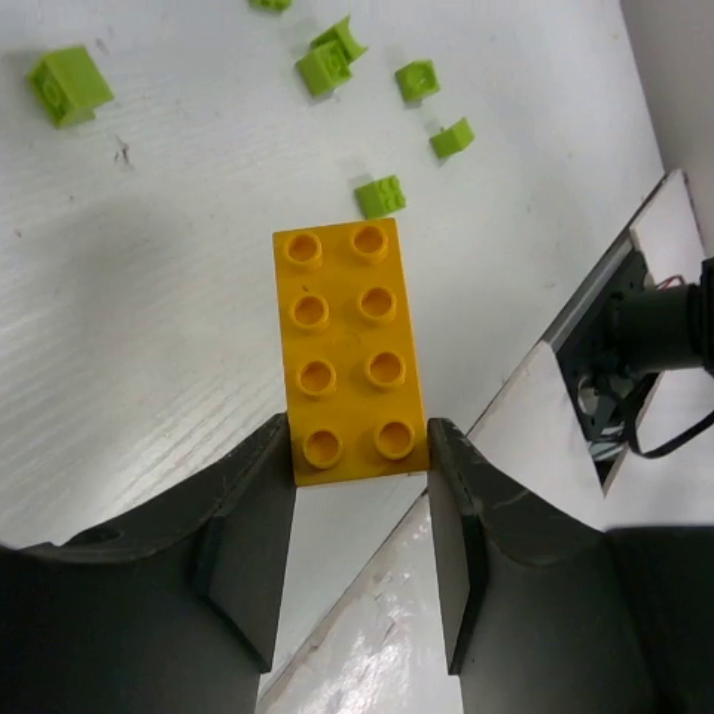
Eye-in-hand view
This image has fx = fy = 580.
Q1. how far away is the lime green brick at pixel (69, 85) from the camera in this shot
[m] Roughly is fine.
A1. Close to 0.16 m.

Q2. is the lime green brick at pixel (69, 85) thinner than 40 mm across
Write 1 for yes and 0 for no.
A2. 1

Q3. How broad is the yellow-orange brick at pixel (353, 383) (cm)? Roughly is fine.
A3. Close to 3 cm.

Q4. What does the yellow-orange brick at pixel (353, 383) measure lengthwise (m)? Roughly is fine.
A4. Estimated 0.06 m.

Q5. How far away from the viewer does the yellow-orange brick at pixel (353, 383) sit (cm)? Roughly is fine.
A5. That's 13 cm.

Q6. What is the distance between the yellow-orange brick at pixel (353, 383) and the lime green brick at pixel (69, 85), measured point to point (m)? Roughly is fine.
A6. The distance is about 0.12 m.

